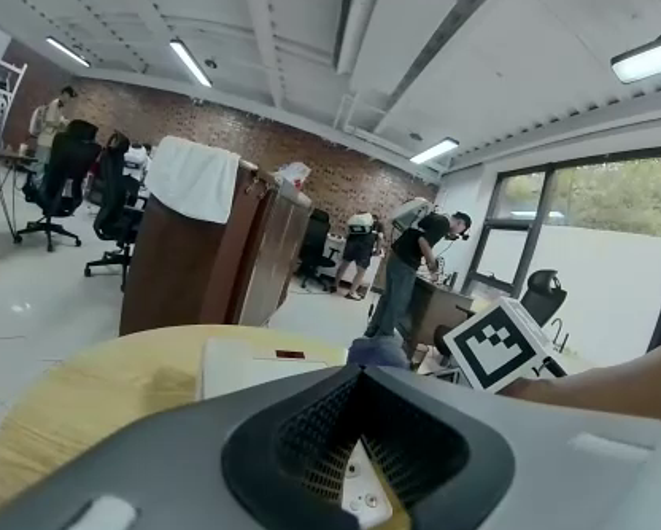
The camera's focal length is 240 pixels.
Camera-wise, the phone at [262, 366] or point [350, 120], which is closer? the phone at [262, 366]
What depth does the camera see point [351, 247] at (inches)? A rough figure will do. 126 inches
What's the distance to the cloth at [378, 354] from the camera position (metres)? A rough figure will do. 0.28 metres
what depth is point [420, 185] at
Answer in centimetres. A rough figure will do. 433 centimetres
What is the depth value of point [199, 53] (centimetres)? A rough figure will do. 270 centimetres
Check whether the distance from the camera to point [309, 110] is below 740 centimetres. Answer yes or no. yes
